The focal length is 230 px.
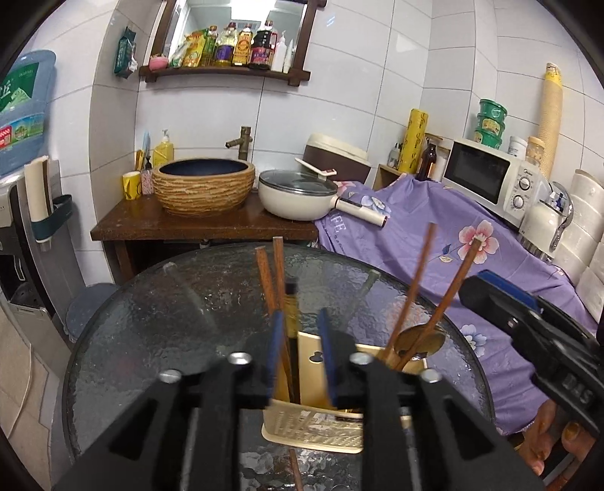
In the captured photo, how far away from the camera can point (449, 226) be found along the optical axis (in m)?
0.763

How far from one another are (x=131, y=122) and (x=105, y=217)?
464 millimetres

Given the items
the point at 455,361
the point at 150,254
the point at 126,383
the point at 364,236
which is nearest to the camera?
the point at 126,383

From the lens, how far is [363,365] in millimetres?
75

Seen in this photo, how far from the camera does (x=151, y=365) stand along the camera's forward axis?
274mm

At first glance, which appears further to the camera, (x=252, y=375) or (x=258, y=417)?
(x=258, y=417)

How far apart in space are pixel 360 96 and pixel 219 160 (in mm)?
785

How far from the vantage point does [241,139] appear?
87.1cm

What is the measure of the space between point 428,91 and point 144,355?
1.637 meters

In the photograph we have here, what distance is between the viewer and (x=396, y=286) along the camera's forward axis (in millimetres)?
566

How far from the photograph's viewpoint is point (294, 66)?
792 mm

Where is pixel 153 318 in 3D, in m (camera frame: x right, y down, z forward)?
(-0.272, 0.116, 0.351)

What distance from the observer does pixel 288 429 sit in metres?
0.182

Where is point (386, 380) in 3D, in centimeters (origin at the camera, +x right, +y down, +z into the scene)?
(2.9, 4.3, 6.7)

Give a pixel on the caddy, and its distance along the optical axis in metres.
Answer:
(313, 427), 0.163 metres

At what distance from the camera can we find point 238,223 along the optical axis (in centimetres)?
71.9

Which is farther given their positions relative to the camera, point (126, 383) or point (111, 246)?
point (111, 246)

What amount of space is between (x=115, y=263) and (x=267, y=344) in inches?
37.95
